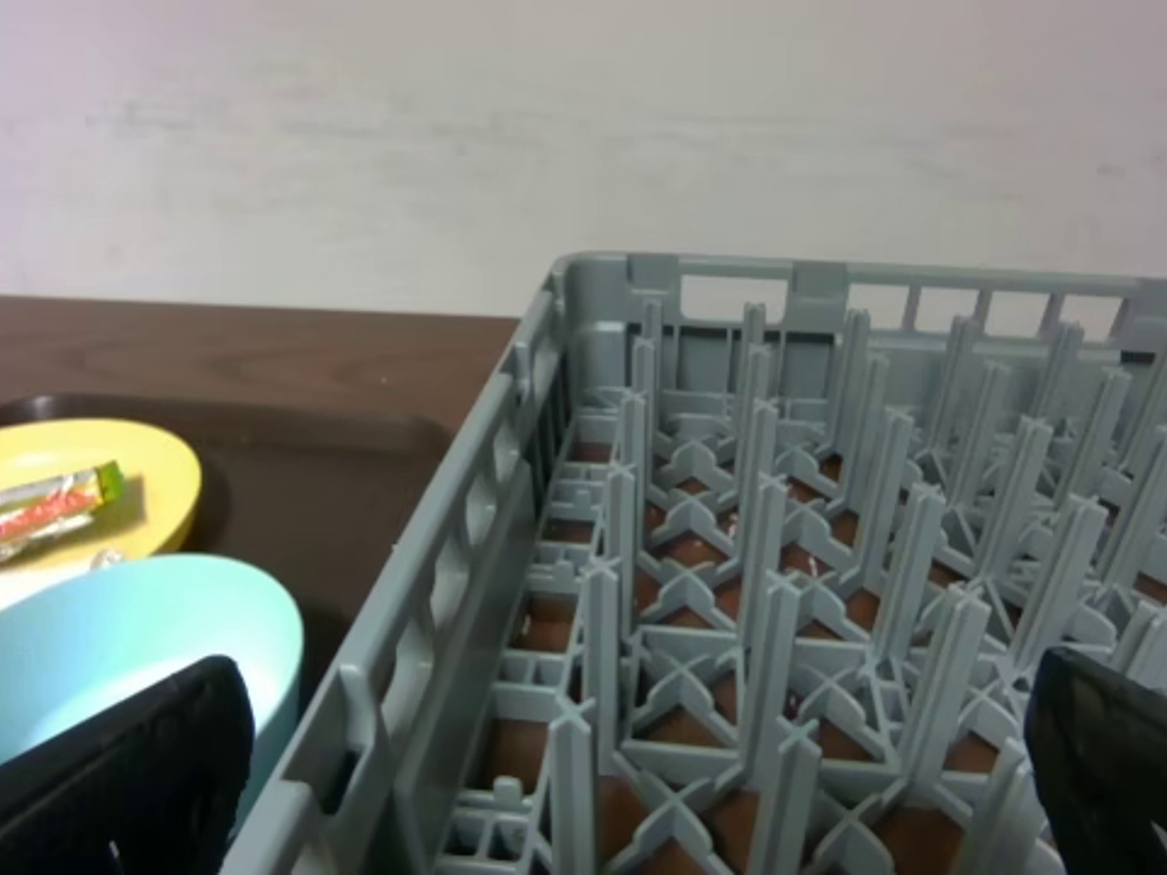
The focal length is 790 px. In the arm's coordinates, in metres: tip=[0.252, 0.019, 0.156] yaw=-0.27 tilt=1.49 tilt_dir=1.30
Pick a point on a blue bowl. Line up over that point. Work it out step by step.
Blue bowl: at (125, 623)
Going straight down, the gripper lands: below the image
Offset right in the image ≈ -0.186 m
Offset up in the image ≈ 0.153 m
Image right, in the arm's axes = (cos(yaw), sin(yaw)) = (cos(-0.27), sin(-0.27)) = (0.964, -0.267)
Image up, in the arm's axes = (-sin(yaw), cos(yaw)) = (0.267, 0.964)
Move = offset right · image right + offset up · image up = -0.186 · (0.964, -0.267) + 0.153 · (0.267, 0.964) = (-0.138, 0.197) m
Target = tip + move = (0.252, 0.019) + (-0.138, 0.197) = (0.114, 0.216) m
Length of the move = √((-0.138)² + 0.197²) = 0.241 m
Lined up before moving (within 0.02 m)? 0.241 ≥ 0.02, so no
